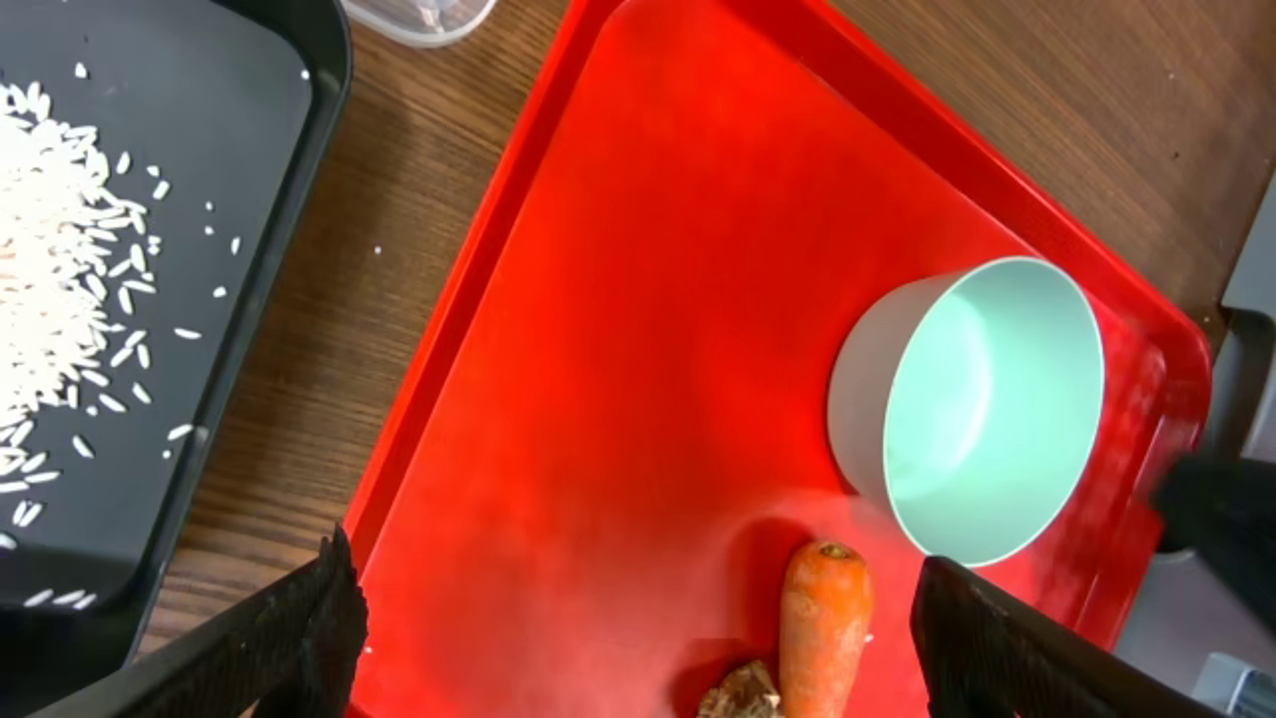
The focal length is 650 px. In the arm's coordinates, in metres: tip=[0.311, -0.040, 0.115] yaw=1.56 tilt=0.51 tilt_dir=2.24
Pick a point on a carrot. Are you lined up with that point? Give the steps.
Carrot: at (826, 599)
Going straight down, the gripper lands at: (481, 414)
Error right in the image ≈ 0.122 m
Error up in the image ≈ -0.077 m
Image right, in the arm's axes = (cos(yaw), sin(yaw)) = (cos(1.56), sin(1.56)) = (0.011, 1.000)
Image up, in the arm's axes = (-sin(yaw), cos(yaw)) = (-1.000, 0.011)
Move = error right × image right + error up × image up = 0.122 × (0.011, 1.000) + (-0.077) × (-1.000, 0.011) = (0.078, 0.121) m
Goal = tip + move = (0.311, -0.040) + (0.078, 0.121) = (0.389, 0.081) m
Distance to move = √(0.078² + 0.121²) = 0.144 m
Lined up (within 0.02 m)? 0.144 ≥ 0.02, so no
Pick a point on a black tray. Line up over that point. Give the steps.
Black tray: at (196, 98)
Going straight down, the gripper lands at: (481, 414)
Error right in the image ≈ -0.072 m
Error up in the image ≈ 0.090 m
Image right, in the arm's axes = (cos(yaw), sin(yaw)) = (cos(1.56), sin(1.56)) = (0.011, 1.000)
Image up, in the arm's axes = (-sin(yaw), cos(yaw)) = (-1.000, 0.011)
Move = error right × image right + error up × image up = -0.072 × (0.011, 1.000) + 0.090 × (-1.000, 0.011) = (-0.091, -0.071) m
Goal = tip + move = (0.311, -0.040) + (-0.091, -0.071) = (0.220, -0.111) m
Distance to move = √((-0.091)² + (-0.071)²) = 0.115 m
Lined up before the move (within 0.02 m)? 0.115 ≥ 0.02, so no
